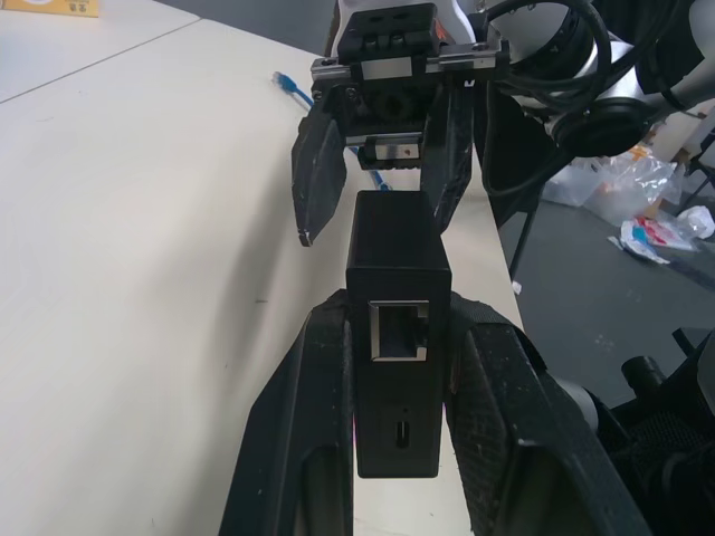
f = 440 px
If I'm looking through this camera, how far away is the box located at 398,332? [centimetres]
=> About 8.3 cm
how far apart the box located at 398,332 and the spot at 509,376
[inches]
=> About 0.9 in
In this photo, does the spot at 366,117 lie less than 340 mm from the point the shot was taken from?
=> Yes
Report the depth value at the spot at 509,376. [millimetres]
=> About 64 mm
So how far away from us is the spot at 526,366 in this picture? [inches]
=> About 2.6 in
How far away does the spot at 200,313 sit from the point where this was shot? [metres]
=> About 0.224 m
